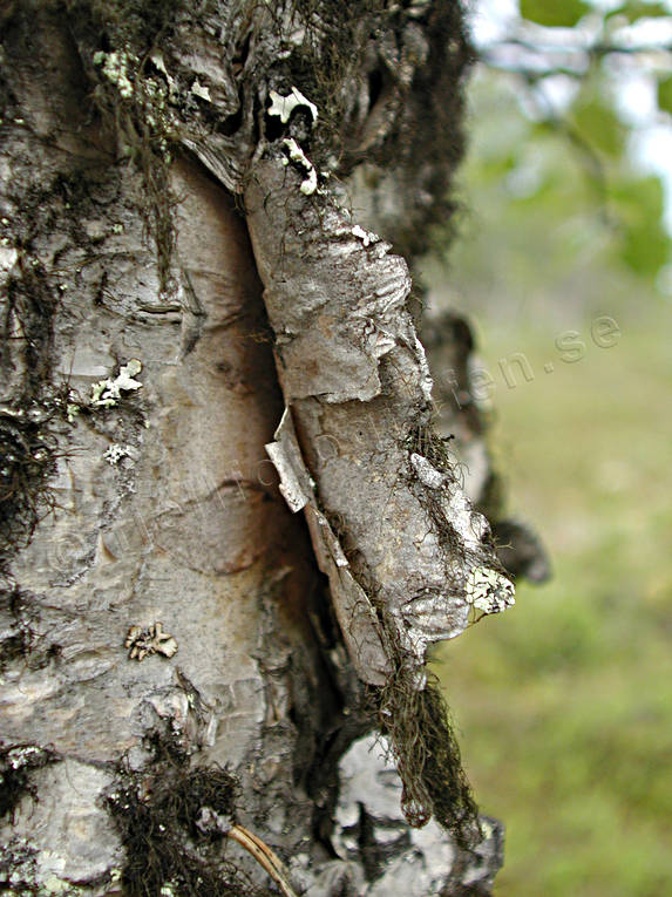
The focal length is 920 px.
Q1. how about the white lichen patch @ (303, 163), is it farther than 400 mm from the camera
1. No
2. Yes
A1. 1

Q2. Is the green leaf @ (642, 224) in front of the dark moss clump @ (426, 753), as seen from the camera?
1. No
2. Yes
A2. 1

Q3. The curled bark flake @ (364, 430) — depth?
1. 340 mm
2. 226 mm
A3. 2

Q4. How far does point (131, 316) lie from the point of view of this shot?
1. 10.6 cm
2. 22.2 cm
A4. 2

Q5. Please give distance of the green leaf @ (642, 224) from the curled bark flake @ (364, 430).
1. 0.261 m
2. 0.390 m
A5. 1

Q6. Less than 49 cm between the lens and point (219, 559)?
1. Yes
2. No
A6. 1

